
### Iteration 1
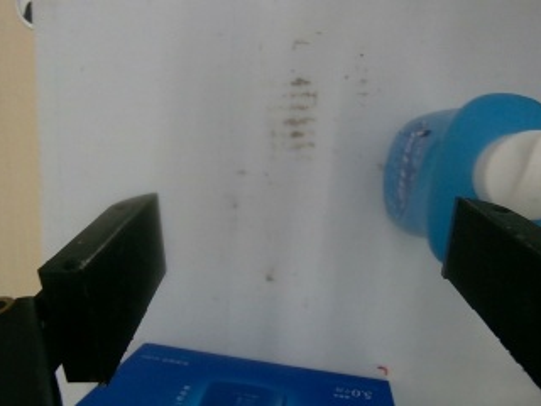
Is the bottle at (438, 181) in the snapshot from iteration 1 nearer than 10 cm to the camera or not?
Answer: no

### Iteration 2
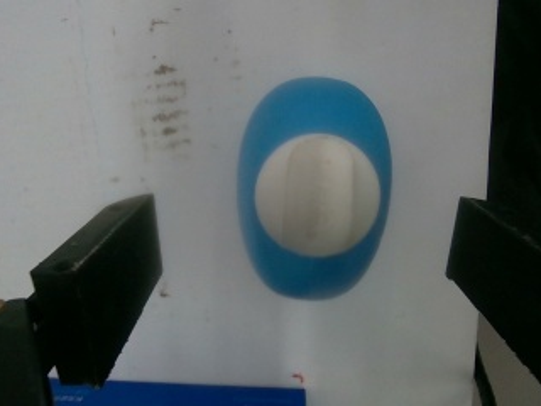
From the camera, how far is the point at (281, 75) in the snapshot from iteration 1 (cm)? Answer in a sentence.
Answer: The camera is 32.5 cm from the point at (281, 75) in the snapshot from iteration 1.

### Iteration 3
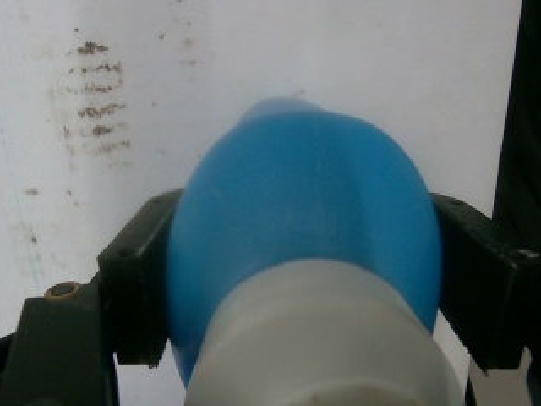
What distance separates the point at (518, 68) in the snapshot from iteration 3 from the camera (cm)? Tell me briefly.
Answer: Maybe 33.8 cm.

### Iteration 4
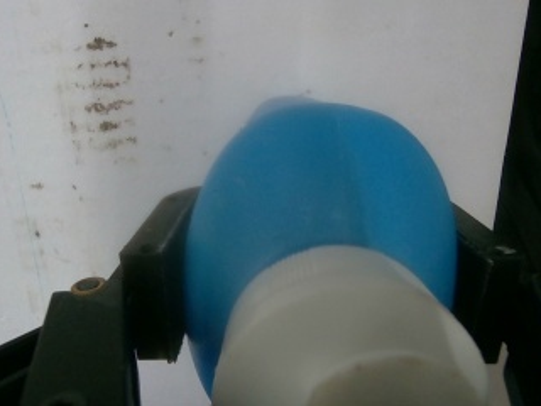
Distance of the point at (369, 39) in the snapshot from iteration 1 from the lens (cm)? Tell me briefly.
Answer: 31.0 cm from the camera.
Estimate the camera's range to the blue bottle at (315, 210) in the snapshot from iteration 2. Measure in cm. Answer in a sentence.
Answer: The depth is 8.7 cm.

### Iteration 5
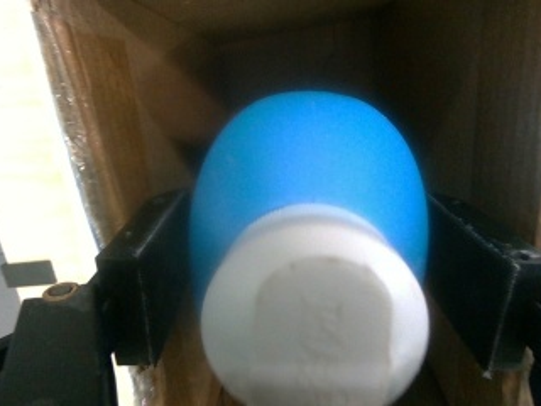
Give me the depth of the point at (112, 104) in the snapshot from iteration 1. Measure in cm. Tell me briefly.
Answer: Approximately 35.3 cm.
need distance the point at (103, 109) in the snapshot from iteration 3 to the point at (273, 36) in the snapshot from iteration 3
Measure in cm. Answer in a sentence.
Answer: My estimate is 10.5 cm.
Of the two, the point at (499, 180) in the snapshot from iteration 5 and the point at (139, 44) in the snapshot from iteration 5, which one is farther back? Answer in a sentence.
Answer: It would be the point at (139, 44) in the snapshot from iteration 5.
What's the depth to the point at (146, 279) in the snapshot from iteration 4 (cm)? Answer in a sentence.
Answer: The depth is 7.2 cm.
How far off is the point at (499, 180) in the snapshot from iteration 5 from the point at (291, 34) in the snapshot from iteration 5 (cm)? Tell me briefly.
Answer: About 16.8 cm.
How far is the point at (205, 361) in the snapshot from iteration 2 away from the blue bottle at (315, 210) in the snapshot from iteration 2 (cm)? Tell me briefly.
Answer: ~27.6 cm
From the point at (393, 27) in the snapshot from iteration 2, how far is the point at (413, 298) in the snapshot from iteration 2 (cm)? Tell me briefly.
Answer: Roughly 20.4 cm.
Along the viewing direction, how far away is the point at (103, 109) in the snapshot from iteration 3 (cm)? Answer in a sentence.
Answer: It's roughly 21.2 cm from the lens.
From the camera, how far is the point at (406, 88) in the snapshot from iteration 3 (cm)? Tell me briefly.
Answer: Depth: 21.0 cm.
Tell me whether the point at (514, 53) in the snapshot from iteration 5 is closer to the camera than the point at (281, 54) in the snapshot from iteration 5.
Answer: yes
